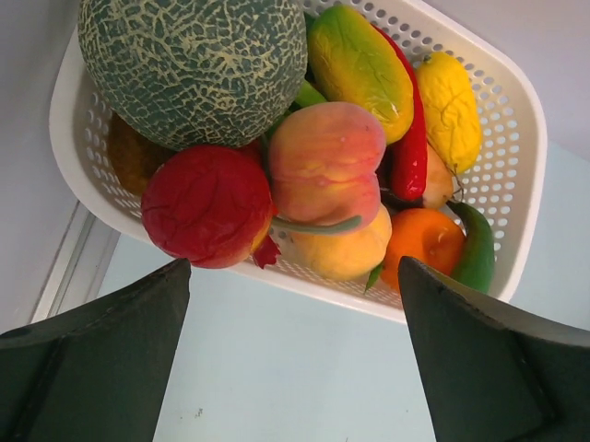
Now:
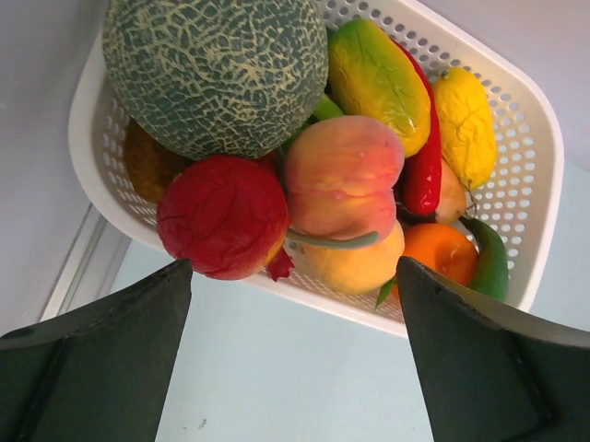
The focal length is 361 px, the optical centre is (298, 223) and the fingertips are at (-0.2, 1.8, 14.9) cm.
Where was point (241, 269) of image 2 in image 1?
[226, 257]
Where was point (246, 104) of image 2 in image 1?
[225, 92]
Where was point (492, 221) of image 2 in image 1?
[479, 204]
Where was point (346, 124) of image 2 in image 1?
[326, 110]
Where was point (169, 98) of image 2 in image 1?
[147, 89]
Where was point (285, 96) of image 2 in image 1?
[264, 83]
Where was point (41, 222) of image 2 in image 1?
[28, 218]
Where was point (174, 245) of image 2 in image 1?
[159, 235]
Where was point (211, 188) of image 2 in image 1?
[193, 177]
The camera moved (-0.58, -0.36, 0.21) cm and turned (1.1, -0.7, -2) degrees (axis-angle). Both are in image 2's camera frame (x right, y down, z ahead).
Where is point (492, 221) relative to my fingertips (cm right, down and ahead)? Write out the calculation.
Match in image 1: (479, 204)
Lens distortion: small
Without the rotation = (479, 204) rotated by (-1.1, 0.7, 2) degrees = (485, 217)
Shift in x = 485 - 492 = -7 px, too small to triangulate
Estimated depth: about 33.9 cm
Right of the camera: about 18.4 cm
Down from the camera: about -0.2 cm
From the fingertips = (right, down, depth) - fingertips = (18.4, -0.2, 33.9) - (-0.2, 1.8, 14.9) = (18.6, -2.0, 19.0) cm
If I closed now, would that point be between the fingertips? no
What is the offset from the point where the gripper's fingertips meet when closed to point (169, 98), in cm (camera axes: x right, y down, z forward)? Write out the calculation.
Match in image 1: (147, 89)
Lens distortion: small
Without the rotation = (147, 89) rotated by (-1.1, 0.7, 2) degrees = (158, 92)
Shift in x = 158 - 169 = -11 px
Pixels from centre = 158 - 298 = -140 px
Depth = (focal length * move right - pixels from centre * move ahead) / shift = (361 * (-0.58) - (-140) * 0.21) / (-11) = (-209.38 - (-29.4)) / (-11) = -179.98 / (-11) = 16.4 cm
Right of the camera = (x - centre x) * depth / focal length = (169 - 298) * 16.4 / 361 = -5.9 cm
Down from the camera = (y - centre y) * depth / focal length = (98 - 223) * 16.4 / 361 = -5.7 cm
From the fingertips = (right, down, depth) - fingertips = (-5.9, -5.7, 16.4) - (-0.2, 1.8, 14.9) = (-5.7, -7.5, 1.5) cm
If I closed now, would that point be between the fingertips? no
